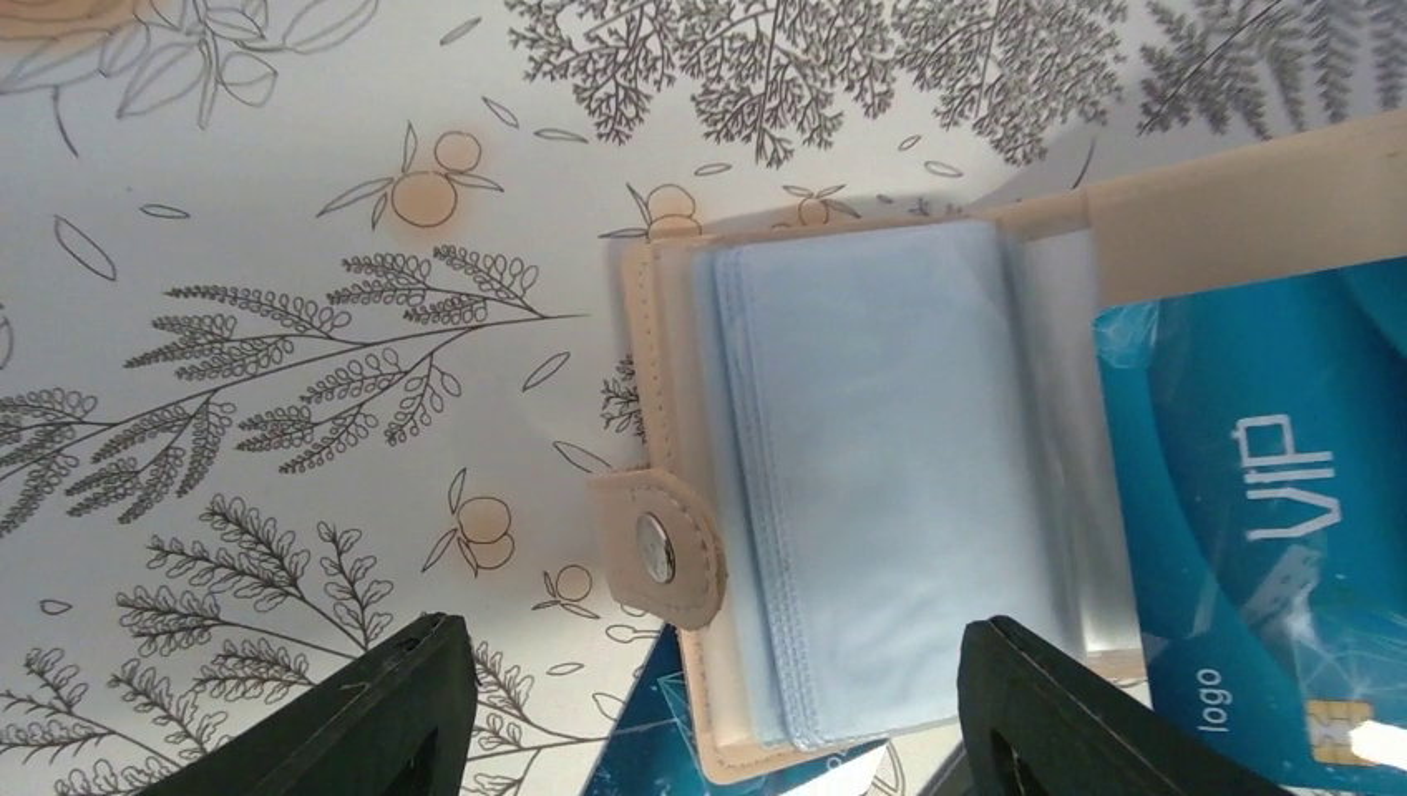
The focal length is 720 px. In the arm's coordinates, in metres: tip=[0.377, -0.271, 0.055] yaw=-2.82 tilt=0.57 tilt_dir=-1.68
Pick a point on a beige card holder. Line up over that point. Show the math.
Beige card holder: pixel (1281, 208)
Going straight down, the gripper lands at: (717, 652)
Gap right in the image ≈ 0.112 m
Gap up in the image ≈ 0.070 m
Image right, in the arm's axes = (cos(yaw), sin(yaw)) = (cos(-2.82), sin(-2.82)) = (-0.949, -0.316)
Image up, in the arm's axes = (-sin(yaw), cos(yaw)) = (0.316, -0.949)
Move = gap right * image right + gap up * image up = 0.112 * (-0.949, -0.316) + 0.070 * (0.316, -0.949) = (-0.084, -0.102) m
Goal = tip + move = (0.377, -0.271) + (-0.084, -0.102) = (0.293, -0.373) m
Length of the move = sqrt((-0.084)^2 + (-0.102)^2) = 0.132 m
Lined up to begin with (within 0.02 m)? 0.132 >= 0.02, so no
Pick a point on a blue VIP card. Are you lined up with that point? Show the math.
Blue VIP card: pixel (647, 766)
Going straight down, the gripper lands at: (717, 652)
Gap right in the image ≈ -0.003 m
Gap up in the image ≈ -0.033 m
Image right, in the arm's axes = (cos(yaw), sin(yaw)) = (cos(-2.82), sin(-2.82)) = (-0.949, -0.316)
Image up, in the arm's axes = (-sin(yaw), cos(yaw)) = (0.316, -0.949)
Move = gap right * image right + gap up * image up = -0.003 * (-0.949, -0.316) + (-0.033) * (0.316, -0.949) = (-0.008, 0.032) m
Goal = tip + move = (0.377, -0.271) + (-0.008, 0.032) = (0.369, -0.239) m
Length of the move = sqrt((-0.008)^2 + 0.032^2) = 0.033 m
Lined up (within 0.02 m)? 0.033 >= 0.02, so no
